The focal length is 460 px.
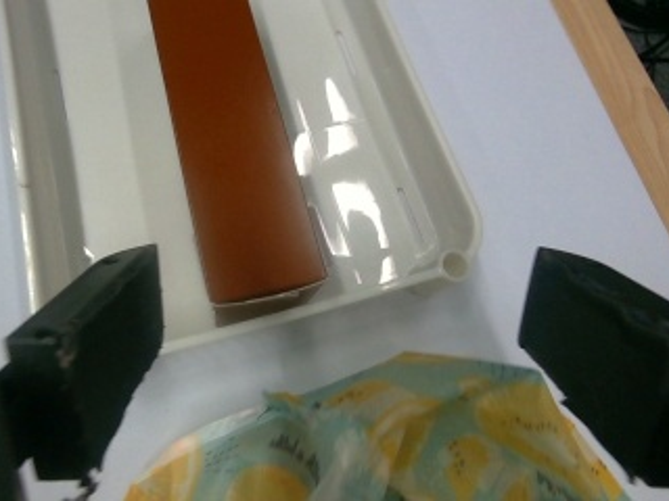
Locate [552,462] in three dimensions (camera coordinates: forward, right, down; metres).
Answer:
(0.177, 0.081, 0.080)

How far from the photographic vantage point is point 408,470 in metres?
0.194

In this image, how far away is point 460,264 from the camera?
0.723ft

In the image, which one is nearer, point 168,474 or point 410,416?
point 410,416

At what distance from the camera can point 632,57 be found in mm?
379

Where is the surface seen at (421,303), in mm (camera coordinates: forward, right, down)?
(250, 46, 29)

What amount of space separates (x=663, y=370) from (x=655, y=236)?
28.2 cm

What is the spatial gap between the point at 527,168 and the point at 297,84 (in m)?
0.153

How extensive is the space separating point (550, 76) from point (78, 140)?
30.6cm

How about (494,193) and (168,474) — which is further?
(494,193)

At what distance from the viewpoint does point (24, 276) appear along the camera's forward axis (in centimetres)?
21.0

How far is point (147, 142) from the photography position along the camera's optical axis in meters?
0.242

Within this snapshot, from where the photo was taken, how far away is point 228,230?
0.179 meters

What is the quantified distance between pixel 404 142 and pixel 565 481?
7.08 inches

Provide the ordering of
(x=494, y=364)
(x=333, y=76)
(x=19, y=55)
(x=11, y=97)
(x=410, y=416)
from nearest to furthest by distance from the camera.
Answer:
(x=410, y=416) → (x=494, y=364) → (x=11, y=97) → (x=19, y=55) → (x=333, y=76)

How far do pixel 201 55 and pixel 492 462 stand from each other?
220mm

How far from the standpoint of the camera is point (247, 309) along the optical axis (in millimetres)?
210

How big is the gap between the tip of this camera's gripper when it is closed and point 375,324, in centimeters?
13.4

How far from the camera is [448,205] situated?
245 mm

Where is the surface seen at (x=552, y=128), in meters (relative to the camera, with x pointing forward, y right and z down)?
(0.310, 0.143, -0.080)

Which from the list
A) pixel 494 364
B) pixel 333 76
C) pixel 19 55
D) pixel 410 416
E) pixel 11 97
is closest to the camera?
pixel 410 416

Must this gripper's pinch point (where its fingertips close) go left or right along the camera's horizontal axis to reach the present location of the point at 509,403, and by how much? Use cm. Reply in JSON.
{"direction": "right", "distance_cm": 6.6}

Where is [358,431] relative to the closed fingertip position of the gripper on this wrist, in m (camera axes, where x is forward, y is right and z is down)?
(0.028, 0.008, 0.049)

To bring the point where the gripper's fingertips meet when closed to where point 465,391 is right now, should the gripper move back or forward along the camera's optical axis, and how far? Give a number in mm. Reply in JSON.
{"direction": "forward", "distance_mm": 49}

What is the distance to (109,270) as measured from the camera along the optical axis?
0.080m

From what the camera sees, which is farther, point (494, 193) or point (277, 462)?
point (494, 193)
